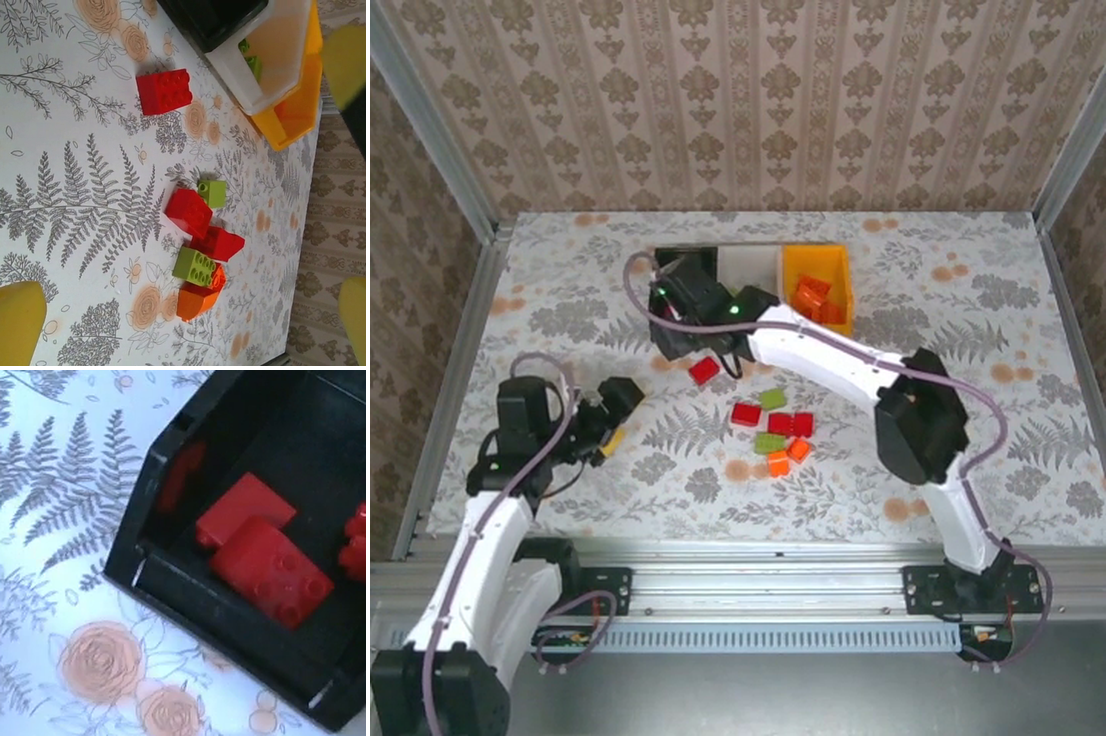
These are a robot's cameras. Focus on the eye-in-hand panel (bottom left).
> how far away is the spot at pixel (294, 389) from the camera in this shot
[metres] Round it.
0.29 metres.
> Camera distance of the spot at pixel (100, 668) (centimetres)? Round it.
24 centimetres.
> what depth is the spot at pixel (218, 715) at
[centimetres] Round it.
24 centimetres.
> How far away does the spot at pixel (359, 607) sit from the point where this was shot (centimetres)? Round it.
25 centimetres.
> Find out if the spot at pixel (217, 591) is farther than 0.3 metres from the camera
No.
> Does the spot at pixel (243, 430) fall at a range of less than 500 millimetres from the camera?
Yes.
